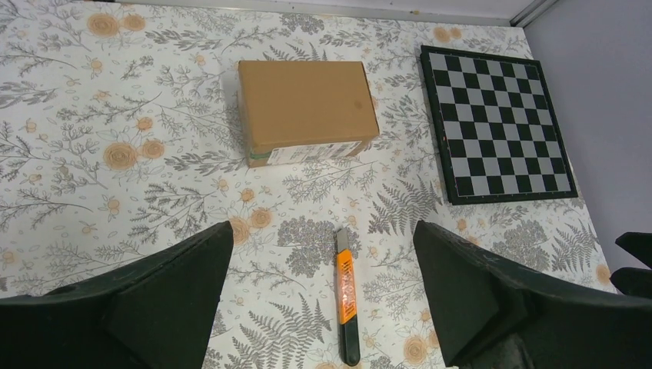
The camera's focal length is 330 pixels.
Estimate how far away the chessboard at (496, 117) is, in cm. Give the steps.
Actual size ~ 31.3 cm
Endpoints: (484, 53), (513, 201)
Apparent size = sqrt((513 - 484)**2 + (201 - 53)**2) = 151 px
Distance from the camera = focal length * actual size / apparent size = 330 * 31.3 / 151 = 68.4 cm
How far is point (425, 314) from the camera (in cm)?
52.4
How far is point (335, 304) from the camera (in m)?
0.483
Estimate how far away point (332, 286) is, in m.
0.488
